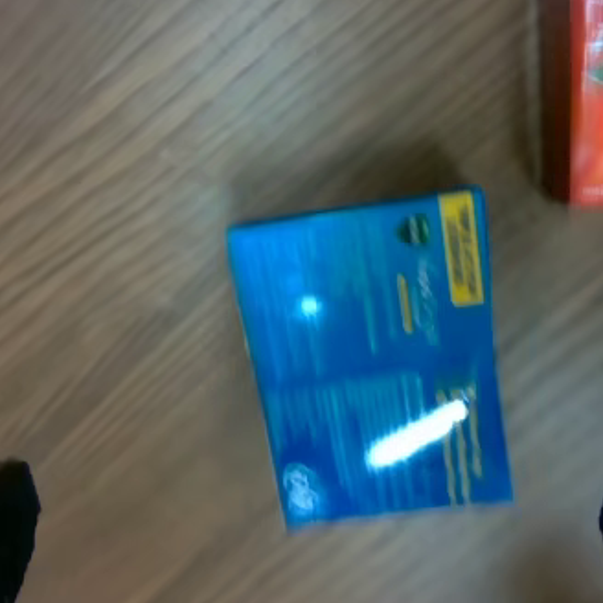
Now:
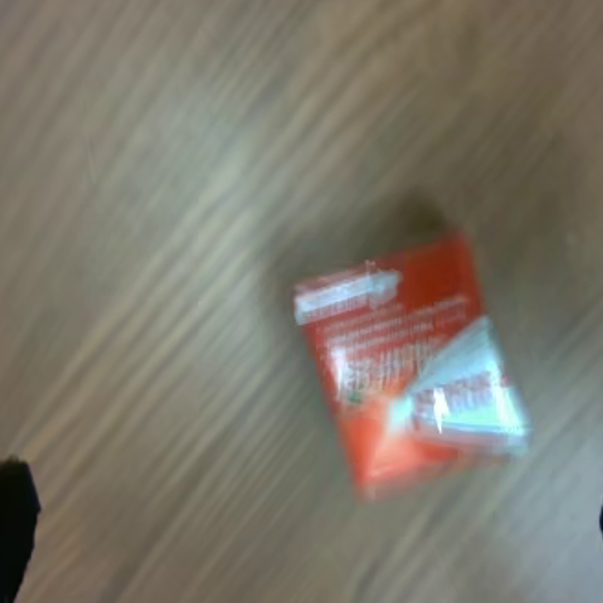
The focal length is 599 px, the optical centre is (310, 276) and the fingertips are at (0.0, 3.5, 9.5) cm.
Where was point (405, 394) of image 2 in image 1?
out of view
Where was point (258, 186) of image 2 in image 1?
out of view
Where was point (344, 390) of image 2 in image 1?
[593, 60]
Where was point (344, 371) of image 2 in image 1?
out of view
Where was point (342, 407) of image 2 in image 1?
[584, 83]
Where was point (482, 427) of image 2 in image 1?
out of view
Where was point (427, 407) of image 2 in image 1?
out of view
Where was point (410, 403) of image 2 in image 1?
out of view
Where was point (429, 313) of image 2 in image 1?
out of view
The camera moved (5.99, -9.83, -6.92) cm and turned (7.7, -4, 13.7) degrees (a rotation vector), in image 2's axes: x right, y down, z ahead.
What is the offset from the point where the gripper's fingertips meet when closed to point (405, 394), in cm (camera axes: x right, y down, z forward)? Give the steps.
In image 1: out of view, so can't triangulate
Depth by eye ~ 22.8 cm
Right of the camera = (x - centre x) * depth / focal length = (405 - 310) * 22.8 / 599 = 3.6 cm
Down from the camera = (y - centre y) * depth / focal length = (394 - 276) * 22.8 / 599 = 4.5 cm
From the fingertips = (right, down, depth) - fingertips = (3.6, 4.5, 22.8) - (0.0, 3.5, 9.5) = (3.6, 1.0, 13.3) cm
Between the fingers? no
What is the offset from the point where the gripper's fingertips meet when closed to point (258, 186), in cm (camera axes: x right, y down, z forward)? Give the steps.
In image 1: out of view, so can't triangulate
Depth by eye ~ 25.1 cm
Right of the camera = (x - centre x) * depth / focal length = (258 - 310) * 25.1 / 599 = -2.2 cm
Down from the camera = (y - centre y) * depth / focal length = (186 - 276) * 25.1 / 599 = -3.8 cm
From the fingertips = (right, down, depth) - fingertips = (-2.2, -3.8, 25.1) - (0.0, 3.5, 9.5) = (-2.2, -7.3, 15.6) cm
Between the fingers? no
